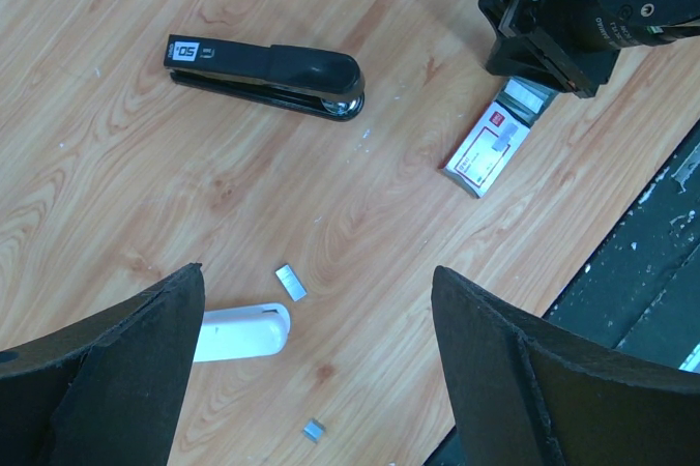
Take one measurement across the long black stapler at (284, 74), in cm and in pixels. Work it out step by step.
Real span ≈ 14.4 cm
Opposite edges: (166, 48), (362, 92)
Span in the image = √((362 - 166)² + (92 - 48)²) = 201 px
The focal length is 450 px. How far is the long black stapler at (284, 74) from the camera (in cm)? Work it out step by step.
Distance from the camera = focal length × real span / span in the image = 450 × 14.4 / 201 = 32.2 cm
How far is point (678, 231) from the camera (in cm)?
37.4
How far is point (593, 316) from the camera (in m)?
0.374
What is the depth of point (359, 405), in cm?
37.2
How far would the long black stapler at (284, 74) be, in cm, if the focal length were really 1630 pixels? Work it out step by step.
Distance from the camera = focal length × real span / span in the image = 1630 × 14.4 / 201 = 116.8 cm
